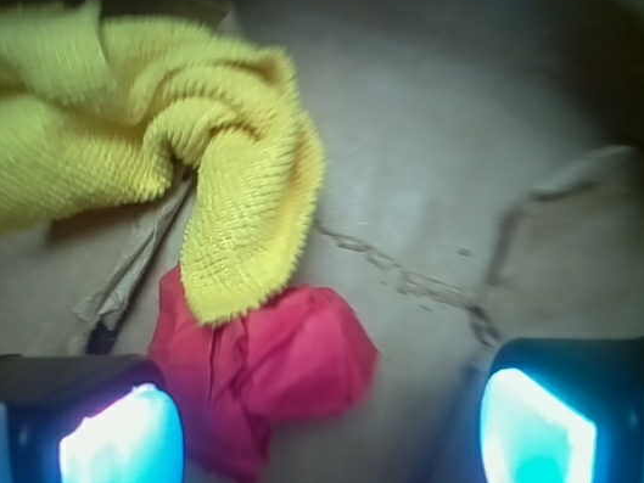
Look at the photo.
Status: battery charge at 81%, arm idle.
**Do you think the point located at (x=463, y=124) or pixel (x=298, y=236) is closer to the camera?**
pixel (x=298, y=236)

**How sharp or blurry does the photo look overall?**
Somewhat soft and blurry

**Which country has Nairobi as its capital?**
Kenya

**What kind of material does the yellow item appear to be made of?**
Fuzzy, towel-like fabric

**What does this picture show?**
A fuzzy yellow cloth and a crumpled pinkish-red item lie on a worn, cardboard-like surface, with two glowing gripper tips at the bottom edge.

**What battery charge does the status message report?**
81%

